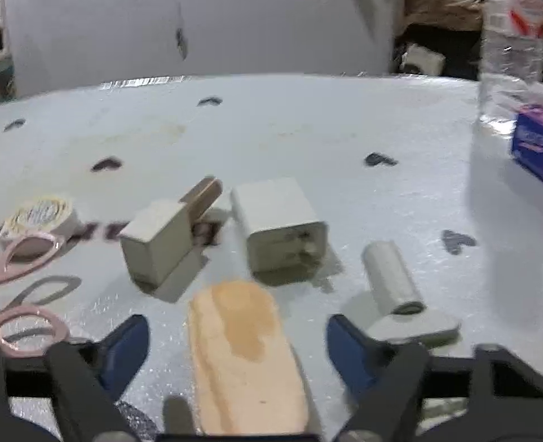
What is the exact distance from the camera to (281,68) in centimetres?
107.3

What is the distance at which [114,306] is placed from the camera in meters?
0.203

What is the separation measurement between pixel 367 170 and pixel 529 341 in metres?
0.183

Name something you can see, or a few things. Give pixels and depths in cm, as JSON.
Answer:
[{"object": "clip", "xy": [159, 244], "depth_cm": 20.9}, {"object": "bottle", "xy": [514, 24], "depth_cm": 32.7}, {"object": "white cylinder", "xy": [393, 278], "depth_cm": 18.4}, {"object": "white charger", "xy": [280, 230], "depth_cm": 21.4}, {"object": "tape roll", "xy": [40, 216], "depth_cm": 24.3}]

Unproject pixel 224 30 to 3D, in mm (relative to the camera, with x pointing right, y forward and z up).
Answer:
(-117, 1018, 498)

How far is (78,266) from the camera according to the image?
0.230m

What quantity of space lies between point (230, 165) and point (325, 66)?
2.773 ft

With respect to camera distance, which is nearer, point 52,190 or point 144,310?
point 144,310

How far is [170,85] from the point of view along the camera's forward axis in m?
0.521

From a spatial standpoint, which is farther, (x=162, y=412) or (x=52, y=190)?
(x=52, y=190)

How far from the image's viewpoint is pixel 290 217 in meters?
0.220

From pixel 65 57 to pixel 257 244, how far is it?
111.5 centimetres

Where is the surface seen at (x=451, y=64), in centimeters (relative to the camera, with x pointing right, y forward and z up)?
(47.0, 96.1, 40.0)

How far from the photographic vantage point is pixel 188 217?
231mm

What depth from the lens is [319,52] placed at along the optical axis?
1.049m

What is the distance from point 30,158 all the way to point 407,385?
39.9 centimetres

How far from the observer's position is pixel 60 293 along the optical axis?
0.210 metres

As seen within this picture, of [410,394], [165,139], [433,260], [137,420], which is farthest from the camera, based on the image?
[165,139]
